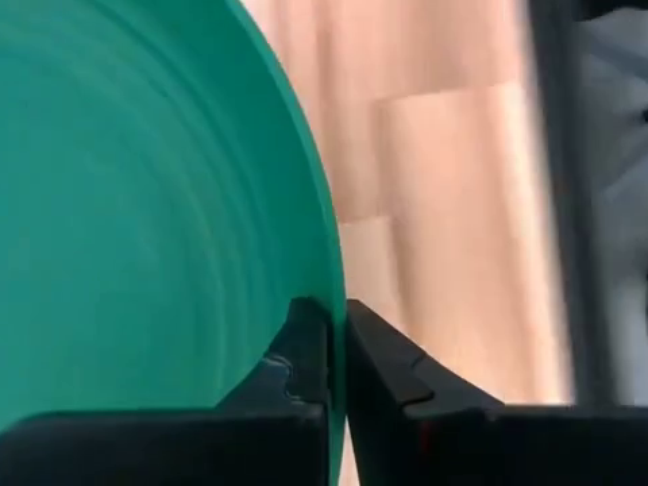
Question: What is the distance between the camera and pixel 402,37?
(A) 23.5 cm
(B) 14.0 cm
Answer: (B) 14.0 cm

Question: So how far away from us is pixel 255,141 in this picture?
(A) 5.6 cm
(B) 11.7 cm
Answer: (B) 11.7 cm

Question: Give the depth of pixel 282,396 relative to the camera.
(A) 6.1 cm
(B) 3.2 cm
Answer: (A) 6.1 cm

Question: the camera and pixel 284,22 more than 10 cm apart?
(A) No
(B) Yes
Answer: (B) Yes

